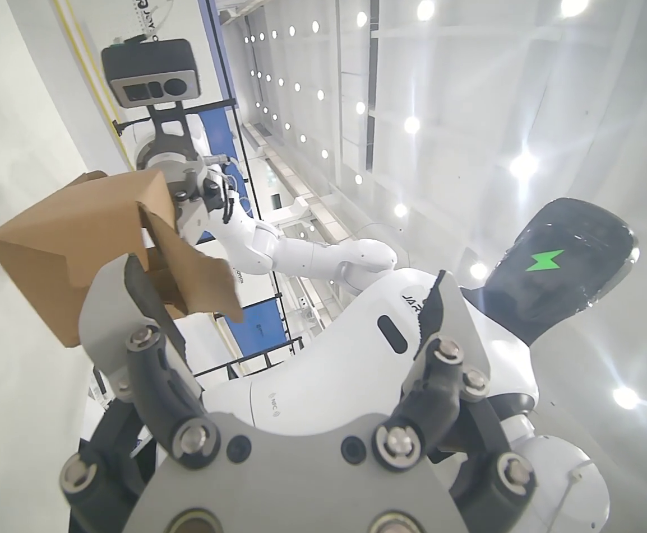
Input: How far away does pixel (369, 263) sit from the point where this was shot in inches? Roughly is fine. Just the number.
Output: 25
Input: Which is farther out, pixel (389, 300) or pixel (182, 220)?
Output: pixel (389, 300)
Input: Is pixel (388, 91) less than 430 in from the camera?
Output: yep
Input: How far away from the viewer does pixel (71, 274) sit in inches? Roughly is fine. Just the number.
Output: 5
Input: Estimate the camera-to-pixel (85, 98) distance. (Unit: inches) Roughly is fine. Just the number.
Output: 72
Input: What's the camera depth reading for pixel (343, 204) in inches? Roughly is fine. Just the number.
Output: 259
